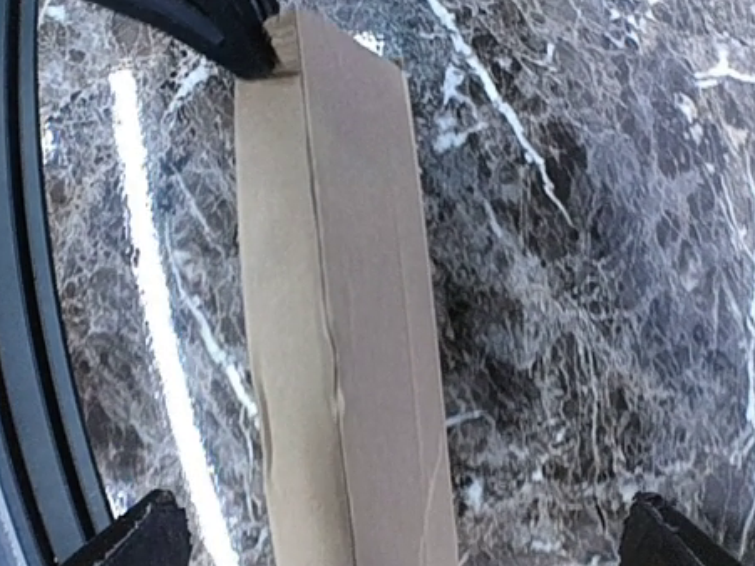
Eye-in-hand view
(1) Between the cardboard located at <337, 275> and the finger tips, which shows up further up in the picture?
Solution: The cardboard located at <337, 275> is further up in the picture.
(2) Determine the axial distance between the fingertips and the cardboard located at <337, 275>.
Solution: Looks like 6.1 centimeters.
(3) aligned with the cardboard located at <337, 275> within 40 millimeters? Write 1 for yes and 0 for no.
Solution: 1
